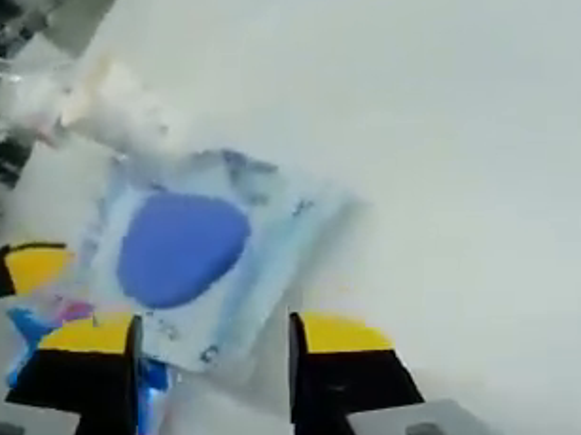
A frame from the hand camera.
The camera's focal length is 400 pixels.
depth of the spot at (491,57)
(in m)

Roughly 0.164 m from the viewpoint.

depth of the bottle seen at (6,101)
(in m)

Roughly 0.246 m from the viewpoint.

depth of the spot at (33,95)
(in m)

Roughly 0.255 m from the viewpoint.

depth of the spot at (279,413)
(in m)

Roughly 0.167 m from the viewpoint.

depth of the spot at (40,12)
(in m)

Roughly 3.906 m from the viewpoint.

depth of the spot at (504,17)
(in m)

Roughly 0.163 m from the viewpoint.

